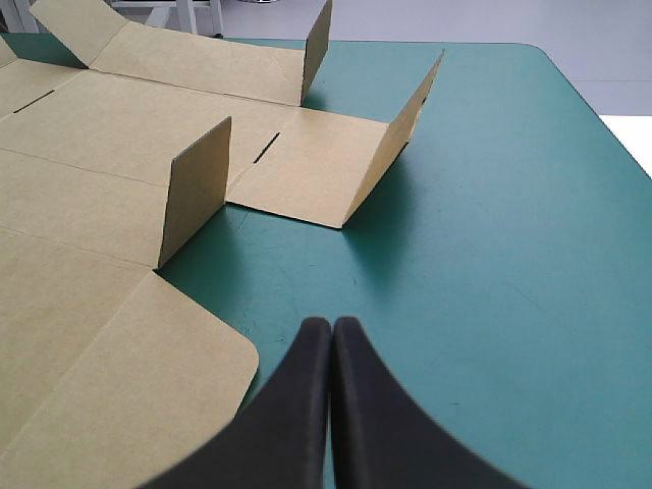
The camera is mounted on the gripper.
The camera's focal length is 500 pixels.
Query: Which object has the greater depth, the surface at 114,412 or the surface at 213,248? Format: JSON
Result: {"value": "surface at 213,248"}
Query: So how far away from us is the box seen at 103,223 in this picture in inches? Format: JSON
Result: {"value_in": 15.7}
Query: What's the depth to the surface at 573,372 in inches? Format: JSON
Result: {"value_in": 12.2}
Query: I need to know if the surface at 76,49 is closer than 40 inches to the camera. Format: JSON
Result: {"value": true}
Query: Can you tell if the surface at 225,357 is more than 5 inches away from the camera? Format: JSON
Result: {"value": true}
